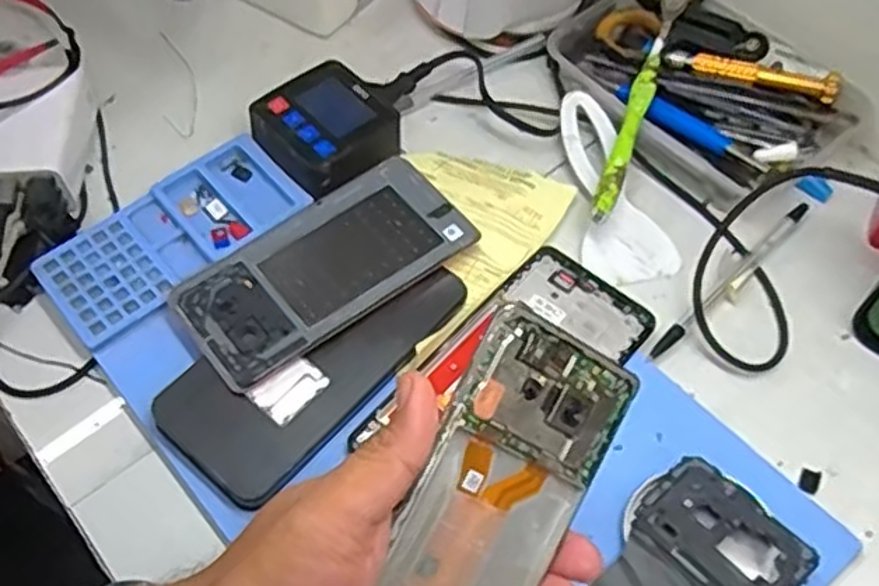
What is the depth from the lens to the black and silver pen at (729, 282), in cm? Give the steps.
Edges: (654, 360), (809, 206)
Real size parallel to the image plane ≈ 11.8 cm
Size in pixels = √((809 − 654)² + (360 − 206)²) = 218 px
Focal length ≈ 830 px
Depth = focal length × real size / size in pixels = 830 × 11.8 / 218 = 44.9 cm
